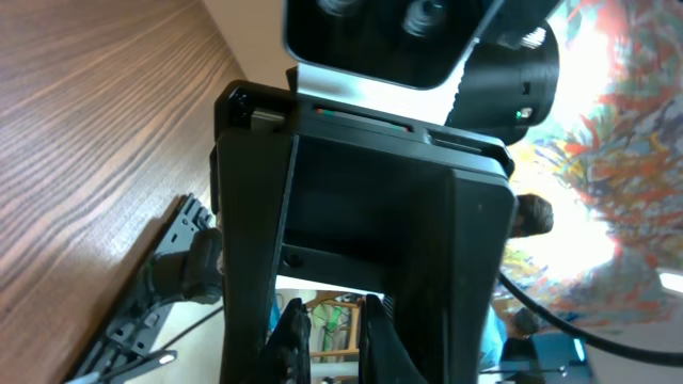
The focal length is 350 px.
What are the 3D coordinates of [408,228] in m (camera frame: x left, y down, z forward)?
(-0.022, 0.012, 0.115)

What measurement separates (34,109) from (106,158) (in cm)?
9.2

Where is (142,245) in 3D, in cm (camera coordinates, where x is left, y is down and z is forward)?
(28.3, 7.5, 48.7)

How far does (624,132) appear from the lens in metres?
2.029

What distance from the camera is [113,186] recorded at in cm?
46.3

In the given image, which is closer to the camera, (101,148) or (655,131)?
(101,148)

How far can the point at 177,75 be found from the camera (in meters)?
0.614

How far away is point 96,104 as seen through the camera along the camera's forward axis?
46.1 centimetres

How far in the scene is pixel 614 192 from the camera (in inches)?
89.54

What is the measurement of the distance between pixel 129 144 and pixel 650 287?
3.692 m

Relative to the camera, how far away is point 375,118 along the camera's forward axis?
10.9cm

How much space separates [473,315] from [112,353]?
1.522 ft

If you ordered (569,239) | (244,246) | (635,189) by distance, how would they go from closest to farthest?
(244,246) < (635,189) < (569,239)

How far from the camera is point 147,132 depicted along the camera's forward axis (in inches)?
20.91

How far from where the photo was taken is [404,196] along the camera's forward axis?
0.106m

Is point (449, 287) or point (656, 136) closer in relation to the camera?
point (449, 287)

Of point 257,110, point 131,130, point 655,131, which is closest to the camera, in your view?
point 257,110

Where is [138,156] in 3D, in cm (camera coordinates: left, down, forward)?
(30.1, -5.4, 50.7)

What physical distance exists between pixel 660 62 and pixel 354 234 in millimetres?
2454

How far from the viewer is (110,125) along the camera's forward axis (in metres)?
0.475

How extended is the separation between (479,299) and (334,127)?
0.059 m

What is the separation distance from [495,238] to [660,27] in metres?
2.379

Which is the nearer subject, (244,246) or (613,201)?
(244,246)
